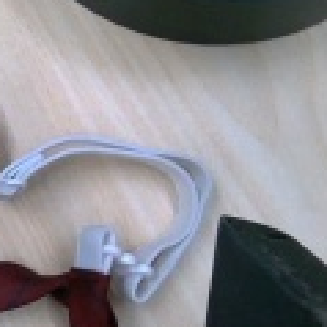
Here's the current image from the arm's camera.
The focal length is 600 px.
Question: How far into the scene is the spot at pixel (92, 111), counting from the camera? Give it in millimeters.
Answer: 191

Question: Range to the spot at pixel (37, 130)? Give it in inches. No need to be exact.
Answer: 7

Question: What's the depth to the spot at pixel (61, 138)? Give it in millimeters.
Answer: 169

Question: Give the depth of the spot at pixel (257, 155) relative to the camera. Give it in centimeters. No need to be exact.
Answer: 20

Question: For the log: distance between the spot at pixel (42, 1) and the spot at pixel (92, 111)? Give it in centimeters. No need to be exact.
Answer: 4

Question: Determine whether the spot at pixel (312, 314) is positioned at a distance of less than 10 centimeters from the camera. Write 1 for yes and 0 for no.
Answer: 1

